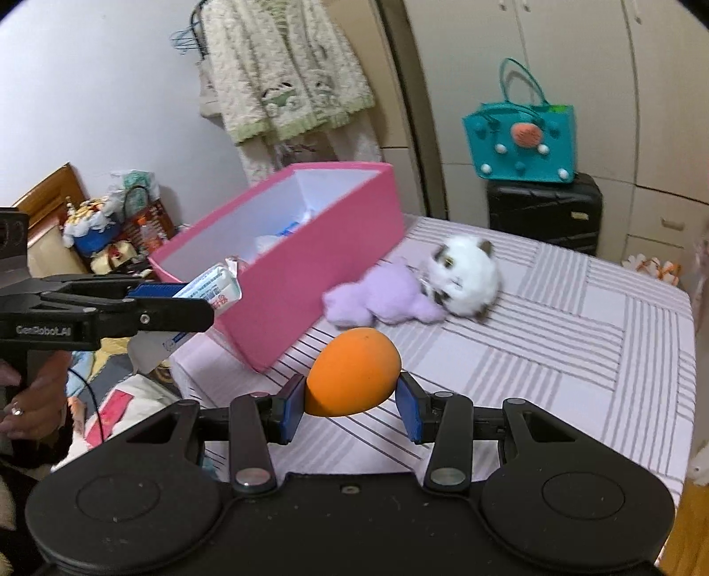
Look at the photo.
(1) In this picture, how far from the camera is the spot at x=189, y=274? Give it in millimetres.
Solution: 429
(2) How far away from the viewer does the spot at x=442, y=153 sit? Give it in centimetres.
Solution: 103.8
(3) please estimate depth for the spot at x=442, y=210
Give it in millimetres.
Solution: 1261
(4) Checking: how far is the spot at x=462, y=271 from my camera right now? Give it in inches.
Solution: 11.0
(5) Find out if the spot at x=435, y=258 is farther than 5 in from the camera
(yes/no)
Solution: Yes
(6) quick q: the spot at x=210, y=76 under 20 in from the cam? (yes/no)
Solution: No
